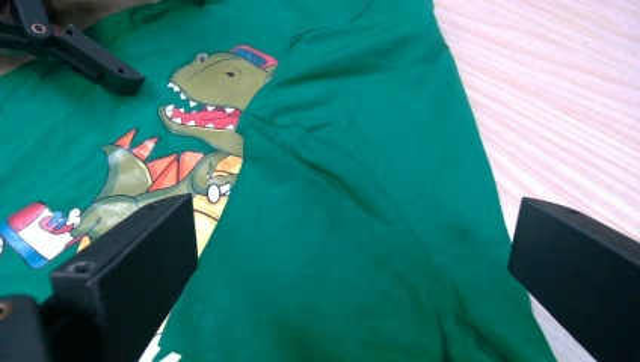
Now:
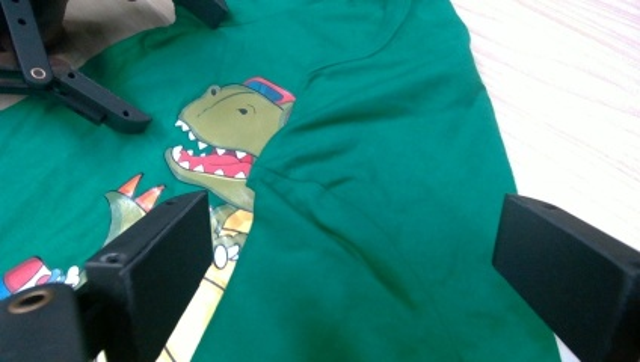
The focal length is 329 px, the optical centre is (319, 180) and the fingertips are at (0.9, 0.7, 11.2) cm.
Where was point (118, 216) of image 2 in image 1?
[115, 165]
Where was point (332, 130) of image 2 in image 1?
[313, 84]
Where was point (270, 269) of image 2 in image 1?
[260, 201]
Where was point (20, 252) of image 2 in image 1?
[21, 199]
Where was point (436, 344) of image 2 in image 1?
[410, 252]
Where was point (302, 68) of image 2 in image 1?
[284, 36]
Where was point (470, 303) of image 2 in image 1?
[439, 219]
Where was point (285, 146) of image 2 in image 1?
[270, 98]
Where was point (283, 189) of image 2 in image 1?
[269, 133]
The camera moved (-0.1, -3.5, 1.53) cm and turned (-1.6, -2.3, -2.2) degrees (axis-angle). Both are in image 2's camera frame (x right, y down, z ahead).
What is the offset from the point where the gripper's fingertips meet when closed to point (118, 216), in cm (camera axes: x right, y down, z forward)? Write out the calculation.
Same point in image 1: (115, 165)
Lens distortion: small
With the camera's turn undone = (115, 165) rotated by (1.6, 2.3, 2.2) degrees = (133, 149)
Parallax in y = 149 - 216 = -67 px
Pixels from centre = 149 - 180 = -31 px
Depth = (focal length × move down - pixels from centre × move ahead) / parallax = (329 × (-3.5) - (-31) × 1.53) / (-67) = (-1151.5 - (-47.43)) / (-67) = -1104.07 / (-67) = 16.5 cm
Right of the camera = (x - centre x) × depth / focal length = (118 - 319) × 16.5 / 329 = -10.1 cm
Down from the camera = (y - centre y) × depth / focal length = (216 - 180) × 16.5 / 329 = 1.8 cm
Offset = (right, down, depth) - fingertips = (-10.1, 1.8, 16.5) - (0.9, 0.7, 11.2) = (-11.0, 1.1, 5.3) cm
Between the fingers? no
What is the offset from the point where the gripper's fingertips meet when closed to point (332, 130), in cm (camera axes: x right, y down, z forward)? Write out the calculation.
Same point in image 1: (313, 84)
Lens distortion: small
With the camera's turn undone = (313, 84) rotated by (1.6, 2.3, 2.2) degrees = (330, 74)
Parallax in y = 74 - 130 = -56 px
Pixels from centre = 74 - 180 = -106 px
Depth = (focal length × move down - pixels from centre × move ahead) / parallax = (329 × (-3.5) - (-106) × 1.53) / (-56) = (-1151.5 - (-162.18)) / (-56) = -989.32 / (-56) = 17.7 cm
Right of the camera = (x - centre x) × depth / focal length = (332 - 319) × 17.7 / 329 = 0.7 cm
Down from the camera = (y - centre y) × depth / focal length = (130 - 180) × 17.7 / 329 = -2.7 cm
Offset = (right, down, depth) - fingertips = (0.7, -2.7, 17.7) - (0.9, 0.7, 11.2) = (-0.2, -3.4, 6.5) cm
Between the fingers? no
